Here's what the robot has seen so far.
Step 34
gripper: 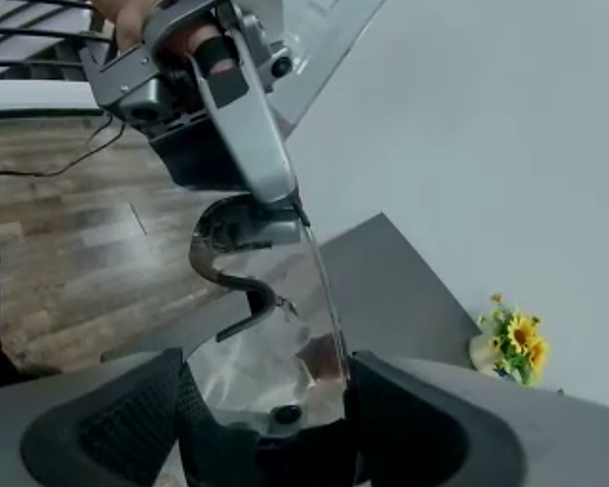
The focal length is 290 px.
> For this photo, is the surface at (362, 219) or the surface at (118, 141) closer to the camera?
the surface at (362, 219)
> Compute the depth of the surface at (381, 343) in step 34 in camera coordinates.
approx. 50.4 cm
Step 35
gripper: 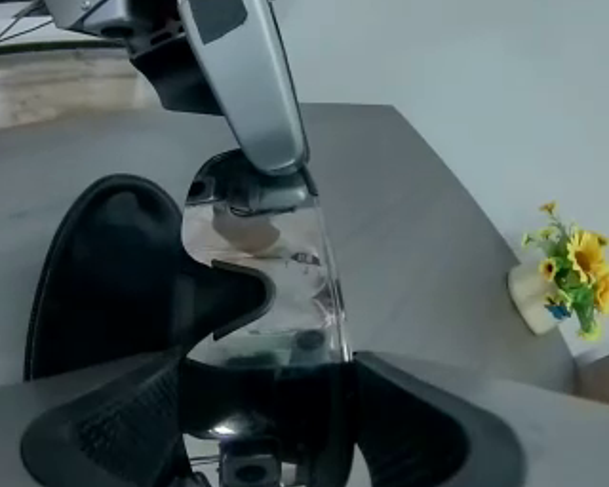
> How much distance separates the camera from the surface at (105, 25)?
approx. 9.5 cm
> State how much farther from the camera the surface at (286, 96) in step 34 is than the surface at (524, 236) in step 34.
approx. 212.7 cm
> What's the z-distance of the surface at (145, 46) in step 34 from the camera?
approx. 14.0 cm
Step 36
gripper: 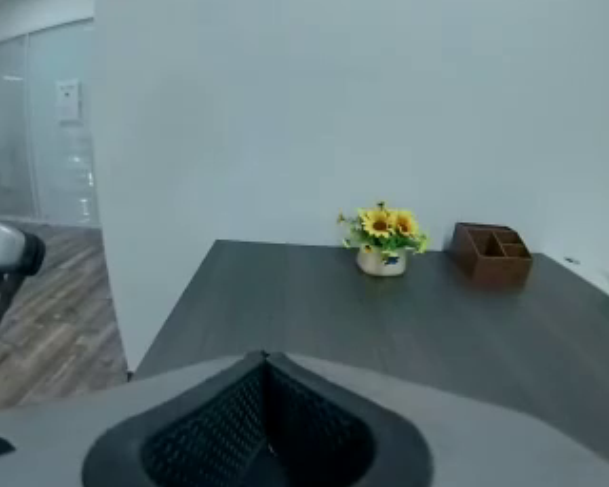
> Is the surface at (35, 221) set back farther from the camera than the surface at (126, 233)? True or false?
true
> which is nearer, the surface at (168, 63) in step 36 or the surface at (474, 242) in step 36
the surface at (168, 63) in step 36
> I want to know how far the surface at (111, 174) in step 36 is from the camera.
approx. 74.2 cm
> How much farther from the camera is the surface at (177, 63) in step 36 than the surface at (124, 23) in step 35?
54.3 cm
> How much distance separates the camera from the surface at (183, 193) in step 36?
approx. 78.6 cm
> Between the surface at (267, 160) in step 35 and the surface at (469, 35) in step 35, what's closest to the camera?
the surface at (267, 160) in step 35
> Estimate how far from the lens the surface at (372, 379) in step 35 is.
approx. 8.2 cm
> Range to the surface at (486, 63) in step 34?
approx. 58.2 cm
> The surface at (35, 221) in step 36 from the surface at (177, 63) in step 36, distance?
approx. 320.7 cm
